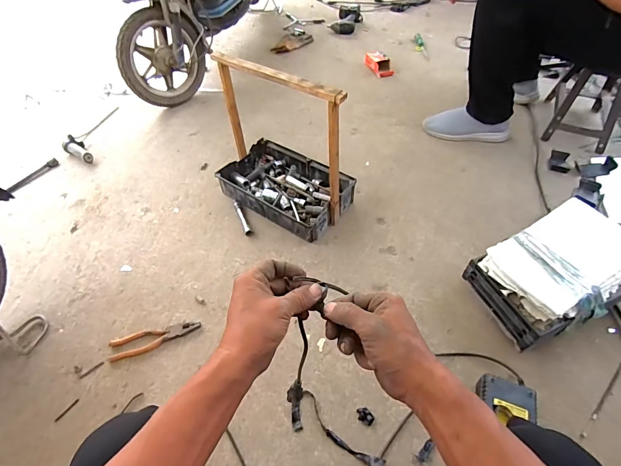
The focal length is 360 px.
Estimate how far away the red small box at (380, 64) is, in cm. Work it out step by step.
Edges: (367, 52), (392, 75)
Actual span: about 14.2 cm
Apparent span = sqrt((392 - 367)^2 + (75 - 52)^2) = 34 px
Distance from the camera = focal length * actual span / apparent span = 360 * 14.2 / 34 = 150.4 cm
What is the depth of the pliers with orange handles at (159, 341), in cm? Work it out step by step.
Edges: (109, 356), (200, 327)
Actual span: about 20.6 cm
Apparent span = sqrt((200 - 109)^2 + (356 - 327)^2) = 96 px
Distance from the camera = focal length * actual span / apparent span = 360 * 20.6 / 96 = 77.3 cm
